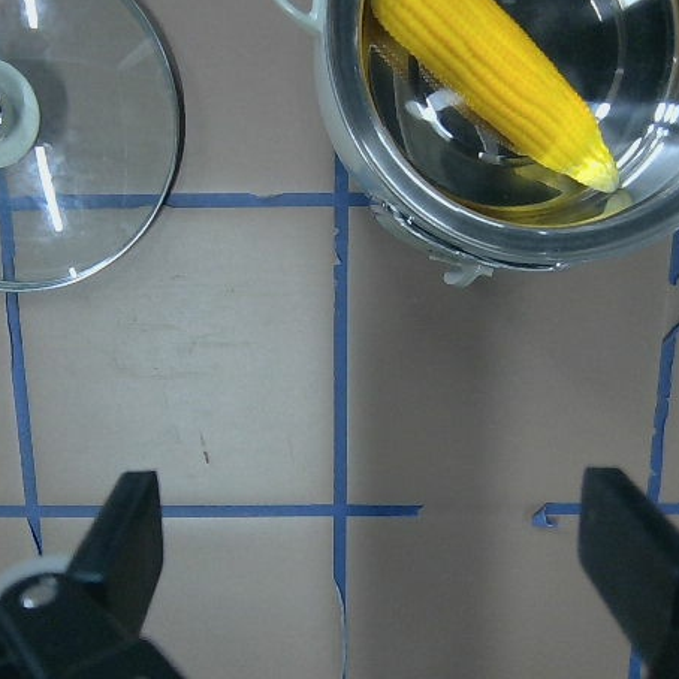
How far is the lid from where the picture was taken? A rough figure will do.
436mm
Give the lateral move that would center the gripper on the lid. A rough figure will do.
left: 211mm
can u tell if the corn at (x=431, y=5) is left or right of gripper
right
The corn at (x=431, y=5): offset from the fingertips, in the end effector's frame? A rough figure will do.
right: 43mm, up: 158mm and forward: 257mm
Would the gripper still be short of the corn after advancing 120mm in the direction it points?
yes
